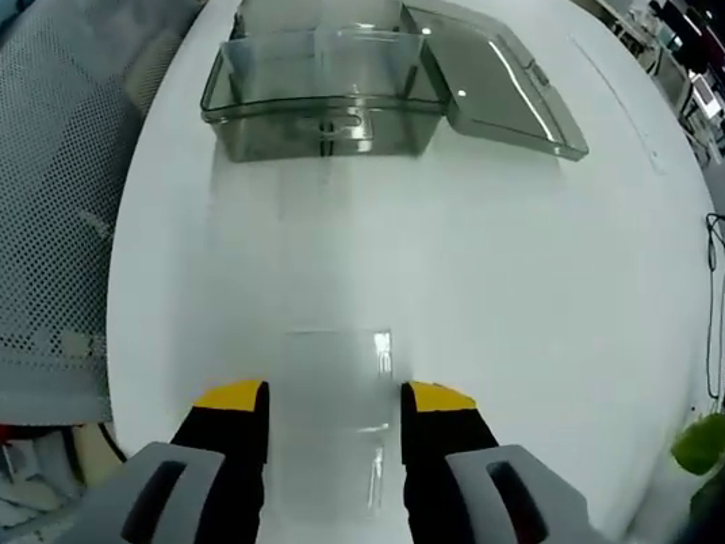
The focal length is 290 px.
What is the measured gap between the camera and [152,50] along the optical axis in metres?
0.159

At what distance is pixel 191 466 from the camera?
49mm

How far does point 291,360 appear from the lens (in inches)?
4.83

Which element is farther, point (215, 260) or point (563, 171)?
point (563, 171)

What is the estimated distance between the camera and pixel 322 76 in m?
0.161

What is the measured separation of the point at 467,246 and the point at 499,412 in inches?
3.56

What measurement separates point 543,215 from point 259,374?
0.186 meters

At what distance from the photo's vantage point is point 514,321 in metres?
0.138

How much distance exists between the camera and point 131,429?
0.333 feet

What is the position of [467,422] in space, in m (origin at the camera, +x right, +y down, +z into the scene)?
(0.032, 0.045, 0.073)

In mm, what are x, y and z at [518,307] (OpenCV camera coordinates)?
(86, 20, 140)

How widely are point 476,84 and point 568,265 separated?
0.422 ft

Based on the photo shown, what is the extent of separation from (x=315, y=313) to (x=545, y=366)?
0.132 m

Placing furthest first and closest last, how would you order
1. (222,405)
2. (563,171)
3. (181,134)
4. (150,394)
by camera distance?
(563,171) → (181,134) → (150,394) → (222,405)

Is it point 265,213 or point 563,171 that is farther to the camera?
point 563,171

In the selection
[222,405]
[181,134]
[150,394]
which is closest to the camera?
[222,405]

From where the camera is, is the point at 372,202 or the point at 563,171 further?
the point at 563,171

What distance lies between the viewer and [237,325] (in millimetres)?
123

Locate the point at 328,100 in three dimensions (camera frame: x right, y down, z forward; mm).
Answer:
(-13, -69, 101)

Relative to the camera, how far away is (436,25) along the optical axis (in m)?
0.157

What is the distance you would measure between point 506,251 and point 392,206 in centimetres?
6.9

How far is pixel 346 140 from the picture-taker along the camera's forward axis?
0.130 m

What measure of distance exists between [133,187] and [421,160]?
0.586ft
